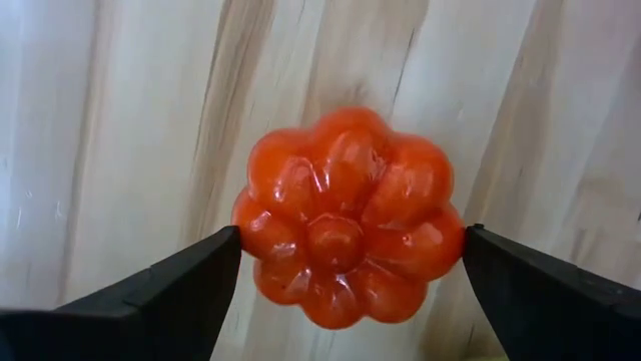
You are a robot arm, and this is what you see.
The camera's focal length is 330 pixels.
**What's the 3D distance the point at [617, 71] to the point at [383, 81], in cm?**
10.1 cm

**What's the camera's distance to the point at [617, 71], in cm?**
13.9 cm

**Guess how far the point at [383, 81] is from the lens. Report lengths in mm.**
144 mm

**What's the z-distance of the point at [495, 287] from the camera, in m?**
0.089 m

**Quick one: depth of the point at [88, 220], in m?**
0.161 m

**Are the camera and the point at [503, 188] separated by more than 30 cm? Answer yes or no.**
No

